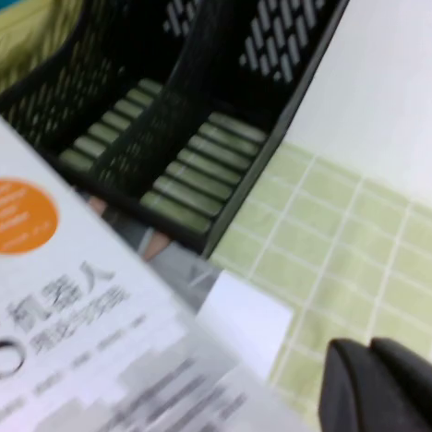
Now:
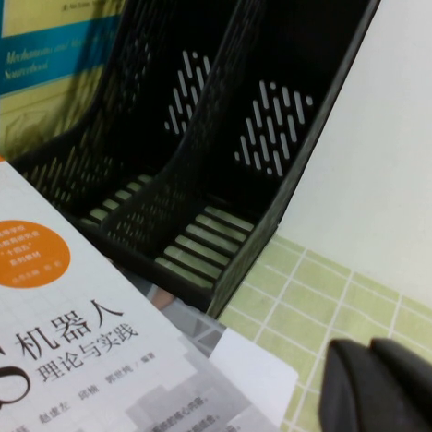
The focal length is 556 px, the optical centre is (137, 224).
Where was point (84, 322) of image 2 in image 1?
[75, 287]
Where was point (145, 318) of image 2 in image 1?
[135, 280]
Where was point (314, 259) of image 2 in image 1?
[323, 166]
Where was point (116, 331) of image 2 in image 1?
[107, 295]
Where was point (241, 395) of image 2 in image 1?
[229, 354]
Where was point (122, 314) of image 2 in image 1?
[113, 276]
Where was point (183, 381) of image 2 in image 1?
[172, 344]
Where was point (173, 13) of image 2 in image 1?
out of view
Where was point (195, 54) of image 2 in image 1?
out of view
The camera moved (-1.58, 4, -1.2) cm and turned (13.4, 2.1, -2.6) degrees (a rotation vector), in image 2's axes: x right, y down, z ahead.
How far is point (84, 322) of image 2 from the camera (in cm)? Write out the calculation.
Same point in image 1: (75, 287)
Lens distortion: small
Corrected for the turn = (75, 287) rotated by (-13.4, -2.1, 2.6) degrees = (44, 422)
Disparity in y = 422 - 322 = 100 px
Pixels from centre = 422 - 224 = 198 px
Depth = (focal length * move down - pixels from centre * move ahead) / disparity = (556 * 4 - 198 * (-1.2)) / 100 = (2224 - (-237.6)) / 100 = 2461.6 / 100 = 24.6 cm
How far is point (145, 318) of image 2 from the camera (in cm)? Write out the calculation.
Same point in image 1: (135, 280)
Lens distortion: small
Corrected for the turn = (135, 280) rotated by (-13.4, -2.1, 2.6) degrees = (108, 417)
Disparity in y = 417 - 318 = 99 px
Pixels from centre = 417 - 224 = 193 px
Depth = (focal length * move down - pixels from centre * move ahead) / disparity = (556 * 4 - 193 * (-1.2)) / 99 = (2224 - (-231.6)) / 99 = 2455.6 / 99 = 24.8 cm
